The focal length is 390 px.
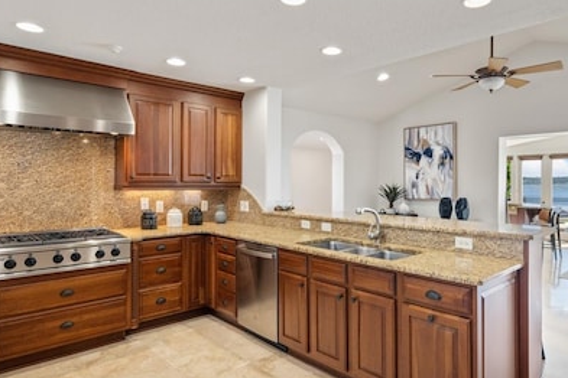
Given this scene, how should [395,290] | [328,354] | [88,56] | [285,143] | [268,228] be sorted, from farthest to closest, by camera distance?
1. [285,143]
2. [268,228]
3. [88,56]
4. [328,354]
5. [395,290]

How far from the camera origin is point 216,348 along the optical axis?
343 centimetres

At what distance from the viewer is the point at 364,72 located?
18.9 feet

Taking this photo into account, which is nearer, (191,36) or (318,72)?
(191,36)

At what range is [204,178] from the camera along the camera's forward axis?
14.7ft

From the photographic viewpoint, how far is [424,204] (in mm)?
7611

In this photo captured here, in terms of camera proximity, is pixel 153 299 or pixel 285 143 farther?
pixel 285 143

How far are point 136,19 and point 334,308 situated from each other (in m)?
2.34

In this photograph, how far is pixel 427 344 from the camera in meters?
2.16

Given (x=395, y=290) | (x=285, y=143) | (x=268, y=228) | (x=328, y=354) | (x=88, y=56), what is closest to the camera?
(x=395, y=290)

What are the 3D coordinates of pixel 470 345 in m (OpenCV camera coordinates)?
(0.97, 0.81, 1.95)

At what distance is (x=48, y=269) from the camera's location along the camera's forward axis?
128 inches

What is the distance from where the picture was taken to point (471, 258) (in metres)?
2.43

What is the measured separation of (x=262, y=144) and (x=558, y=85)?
468cm

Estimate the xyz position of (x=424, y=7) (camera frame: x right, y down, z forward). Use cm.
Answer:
(85, -110, 225)

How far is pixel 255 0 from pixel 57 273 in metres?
2.57

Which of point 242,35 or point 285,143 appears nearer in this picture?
point 242,35

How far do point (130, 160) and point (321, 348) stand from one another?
2.52m

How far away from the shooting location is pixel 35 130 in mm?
3754

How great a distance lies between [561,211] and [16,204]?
990 centimetres

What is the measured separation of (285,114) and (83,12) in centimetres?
418

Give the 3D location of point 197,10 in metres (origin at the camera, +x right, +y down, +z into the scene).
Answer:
(-0.52, -1.11, 2.47)

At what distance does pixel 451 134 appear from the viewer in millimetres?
7044
